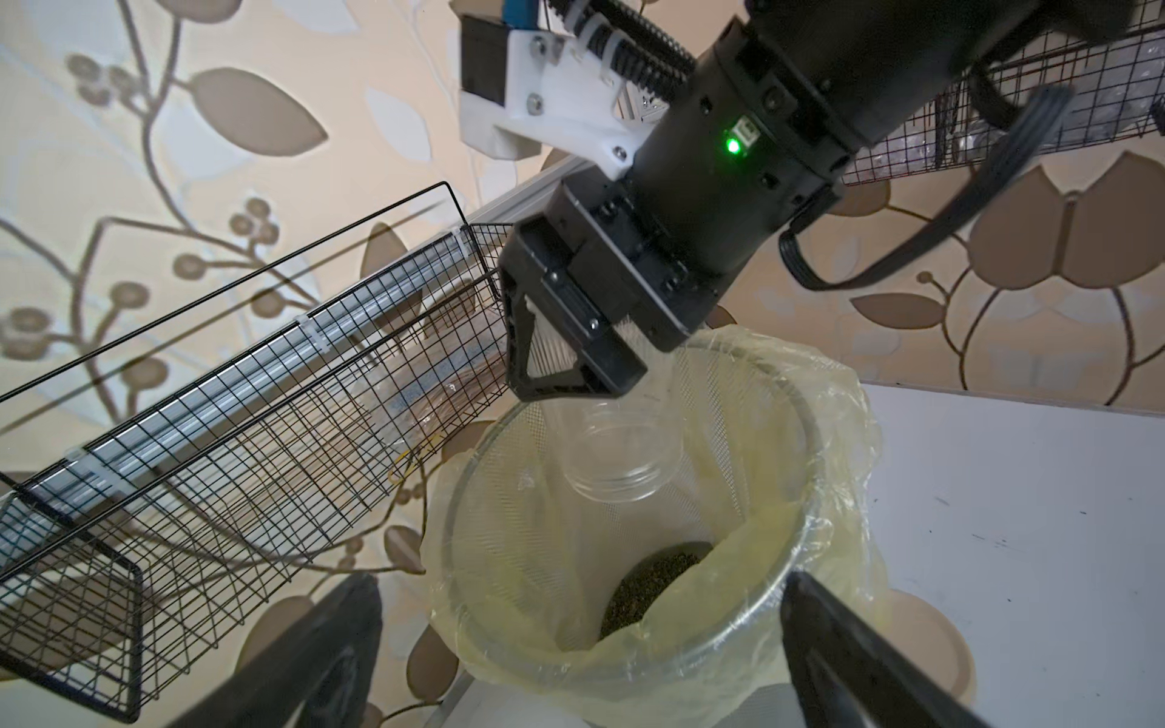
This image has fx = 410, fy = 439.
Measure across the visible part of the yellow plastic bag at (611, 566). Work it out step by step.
Physical size: about 26.8 cm
Edges: (441, 634), (874, 462)
Size in the image = sqrt((874 - 441)^2 + (634 - 462)^2) = 466 px
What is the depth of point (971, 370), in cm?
56.8
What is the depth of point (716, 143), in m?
0.139
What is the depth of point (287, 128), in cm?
34.9
